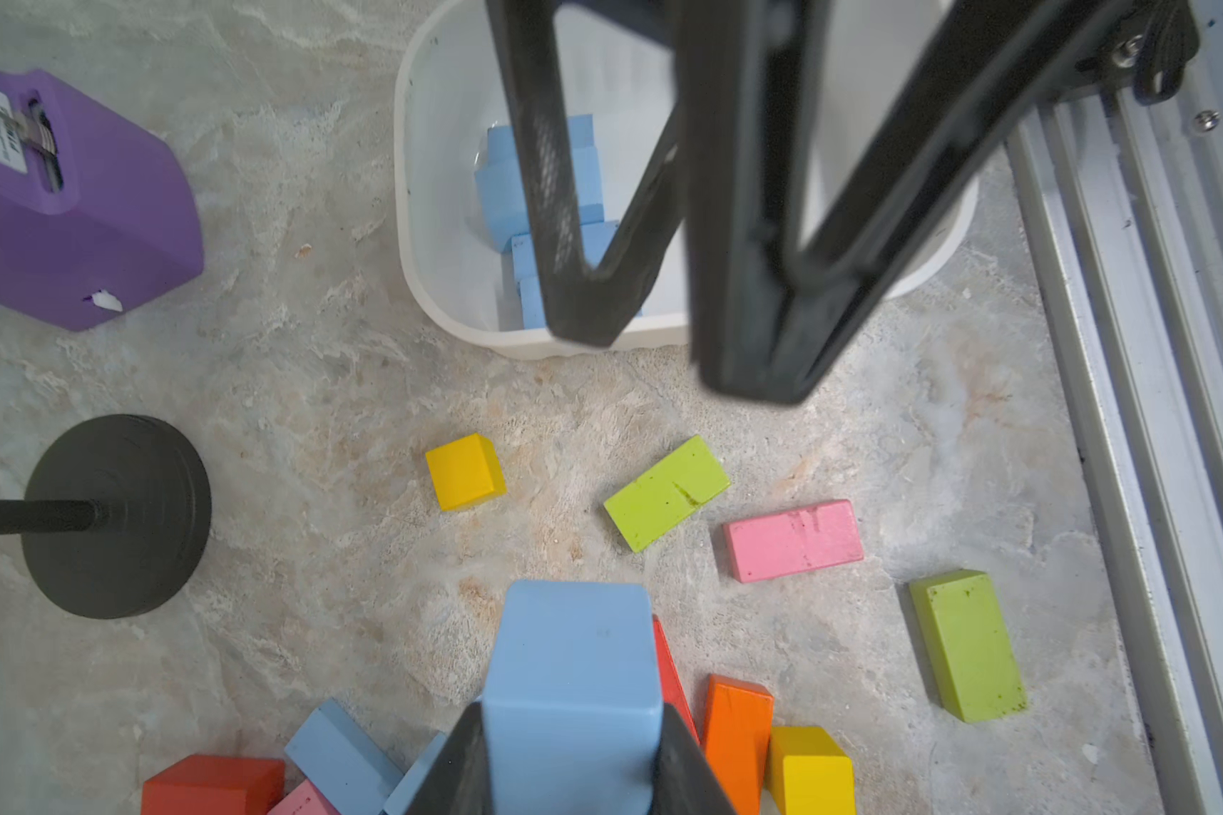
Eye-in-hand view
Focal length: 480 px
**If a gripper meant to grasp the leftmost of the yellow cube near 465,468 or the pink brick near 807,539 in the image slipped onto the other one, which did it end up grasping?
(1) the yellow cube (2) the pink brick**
(2) the pink brick

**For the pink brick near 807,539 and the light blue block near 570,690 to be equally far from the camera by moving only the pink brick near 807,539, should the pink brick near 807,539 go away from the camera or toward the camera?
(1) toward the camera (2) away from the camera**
(1) toward the camera

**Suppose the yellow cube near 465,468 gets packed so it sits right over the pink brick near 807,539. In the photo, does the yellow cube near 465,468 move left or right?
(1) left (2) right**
(2) right

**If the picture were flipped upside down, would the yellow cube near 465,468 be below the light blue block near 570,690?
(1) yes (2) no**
(1) yes

